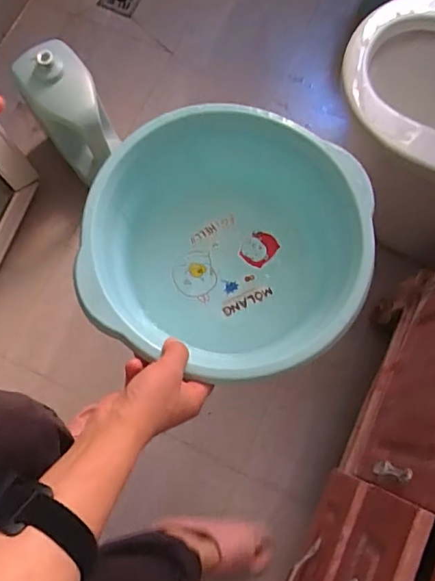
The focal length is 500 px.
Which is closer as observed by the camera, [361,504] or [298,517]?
[361,504]

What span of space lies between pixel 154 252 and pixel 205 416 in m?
0.666

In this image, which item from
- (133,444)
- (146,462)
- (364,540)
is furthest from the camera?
(146,462)

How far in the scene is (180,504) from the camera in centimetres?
106.4

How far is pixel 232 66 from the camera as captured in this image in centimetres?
139.7

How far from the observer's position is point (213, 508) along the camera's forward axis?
1060 millimetres

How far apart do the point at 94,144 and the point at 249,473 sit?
2.607 feet

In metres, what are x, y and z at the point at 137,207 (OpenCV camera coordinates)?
(-0.090, -0.094, 0.560)

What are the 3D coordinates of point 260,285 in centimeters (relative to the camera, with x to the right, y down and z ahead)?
(4.9, -0.5, 56.7)

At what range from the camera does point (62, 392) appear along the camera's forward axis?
44.64 inches

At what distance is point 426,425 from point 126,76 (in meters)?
1.277

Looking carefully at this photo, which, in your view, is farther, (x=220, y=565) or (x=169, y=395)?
(x=220, y=565)

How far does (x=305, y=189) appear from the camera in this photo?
0.566 metres

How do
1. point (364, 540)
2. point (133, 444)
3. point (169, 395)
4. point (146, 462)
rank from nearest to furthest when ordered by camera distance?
point (133, 444), point (169, 395), point (364, 540), point (146, 462)

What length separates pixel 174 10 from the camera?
1325 mm

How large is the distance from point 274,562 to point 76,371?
1.958ft

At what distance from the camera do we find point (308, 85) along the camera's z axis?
4.061 ft

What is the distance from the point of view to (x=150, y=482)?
1080mm

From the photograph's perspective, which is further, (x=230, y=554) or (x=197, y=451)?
(x=197, y=451)

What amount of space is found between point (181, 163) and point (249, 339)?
0.675 ft

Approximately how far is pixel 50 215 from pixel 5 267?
6.72 inches

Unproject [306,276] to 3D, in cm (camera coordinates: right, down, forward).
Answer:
(10.2, -1.6, 56.4)

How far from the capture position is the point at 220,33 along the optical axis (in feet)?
4.463
